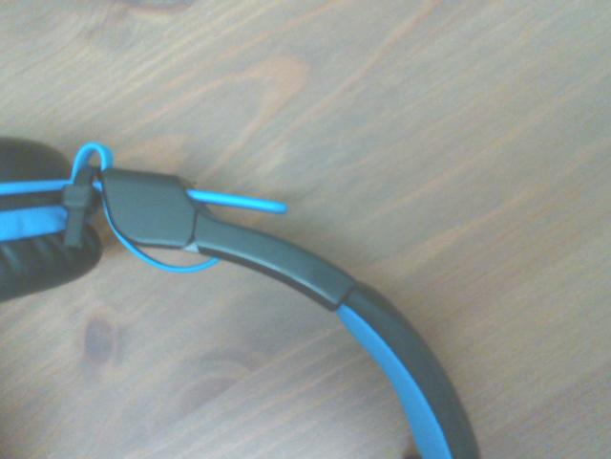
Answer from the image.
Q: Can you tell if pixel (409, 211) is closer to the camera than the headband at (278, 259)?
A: no
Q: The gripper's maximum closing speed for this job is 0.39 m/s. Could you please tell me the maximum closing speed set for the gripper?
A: It is 0.39 m/s.
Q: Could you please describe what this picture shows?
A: The picture is a slightly blurry view of part of a two-coloured pair of headphones resting on a wood-grained surface.
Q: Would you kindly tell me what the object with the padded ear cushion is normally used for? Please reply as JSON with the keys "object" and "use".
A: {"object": "headphones", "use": "listening to audio"}
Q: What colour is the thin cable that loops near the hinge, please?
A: The thin cable is bright blue.
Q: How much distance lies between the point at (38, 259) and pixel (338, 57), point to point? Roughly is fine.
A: Just about 89 millimeters.
